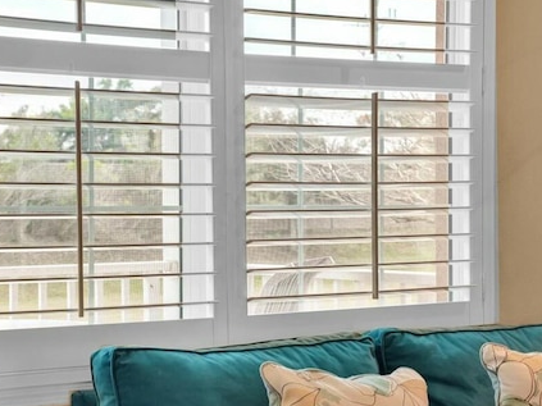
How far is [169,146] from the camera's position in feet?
8.61

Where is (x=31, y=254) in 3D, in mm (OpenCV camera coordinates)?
(-627, 134, 2368)

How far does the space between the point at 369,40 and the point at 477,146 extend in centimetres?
52

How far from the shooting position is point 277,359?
227cm

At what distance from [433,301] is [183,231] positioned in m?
0.88

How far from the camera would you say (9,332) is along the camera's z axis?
2.31m

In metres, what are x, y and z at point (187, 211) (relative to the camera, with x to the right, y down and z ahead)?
(-0.24, 0.03, 2.59)

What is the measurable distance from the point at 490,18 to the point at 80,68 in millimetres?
1396

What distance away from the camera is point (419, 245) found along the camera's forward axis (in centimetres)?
296

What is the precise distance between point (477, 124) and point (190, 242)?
1.07m

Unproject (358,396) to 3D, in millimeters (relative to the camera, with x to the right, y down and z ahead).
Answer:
(197, 437, 2078)

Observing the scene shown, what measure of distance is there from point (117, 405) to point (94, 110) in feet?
2.68

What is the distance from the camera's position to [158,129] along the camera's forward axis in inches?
99.4

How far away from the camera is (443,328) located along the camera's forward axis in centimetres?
263

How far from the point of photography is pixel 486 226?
9.95 feet

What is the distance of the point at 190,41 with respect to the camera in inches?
103

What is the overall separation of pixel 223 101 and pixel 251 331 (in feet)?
2.19

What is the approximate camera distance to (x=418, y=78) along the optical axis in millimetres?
2916
